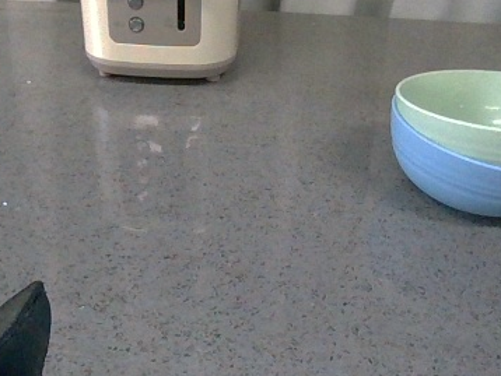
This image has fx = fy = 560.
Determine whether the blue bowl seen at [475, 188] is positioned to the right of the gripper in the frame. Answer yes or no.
Yes.
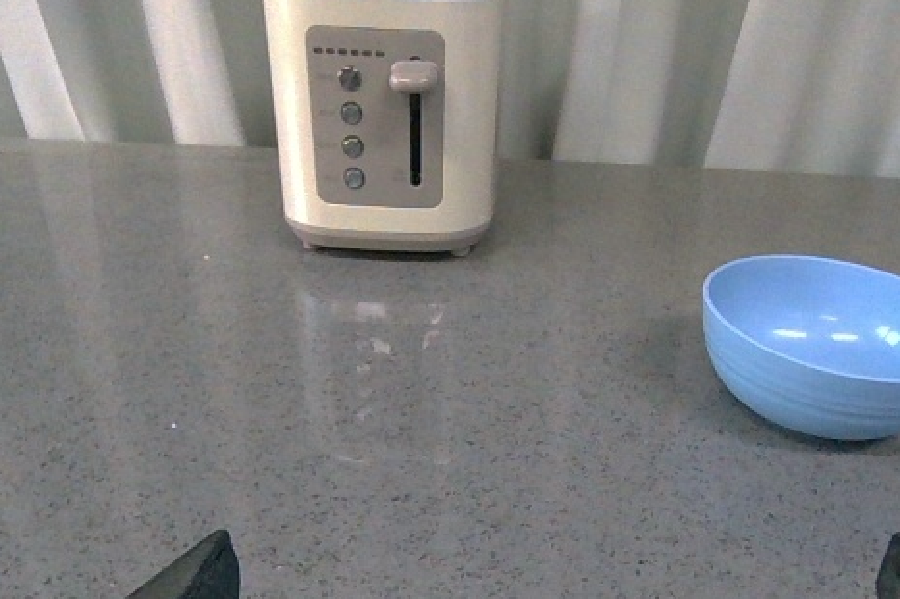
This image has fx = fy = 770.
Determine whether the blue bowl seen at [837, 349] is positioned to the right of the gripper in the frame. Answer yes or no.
Yes.
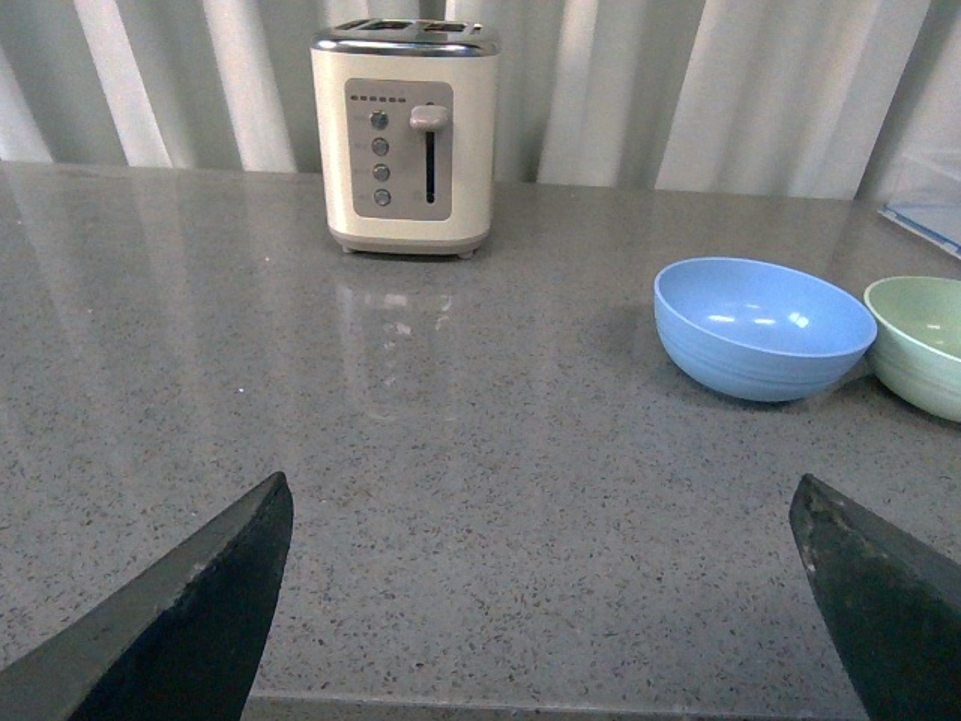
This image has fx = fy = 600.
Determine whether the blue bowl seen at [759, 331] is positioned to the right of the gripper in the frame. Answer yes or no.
Yes.
